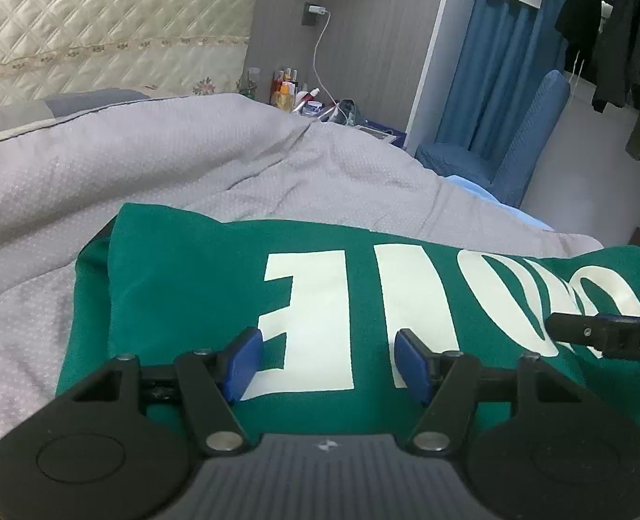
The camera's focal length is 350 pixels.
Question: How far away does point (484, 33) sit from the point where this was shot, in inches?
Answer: 54.0 inches

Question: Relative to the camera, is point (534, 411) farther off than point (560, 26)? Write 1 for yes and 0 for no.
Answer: 0

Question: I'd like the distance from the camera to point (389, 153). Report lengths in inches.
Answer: 20.1 inches

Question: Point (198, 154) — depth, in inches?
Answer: 14.2 inches

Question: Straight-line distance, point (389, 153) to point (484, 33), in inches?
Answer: 59.4 inches

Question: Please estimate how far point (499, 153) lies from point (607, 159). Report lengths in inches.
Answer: 26.6 inches

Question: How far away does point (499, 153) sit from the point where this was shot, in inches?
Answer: 62.5 inches

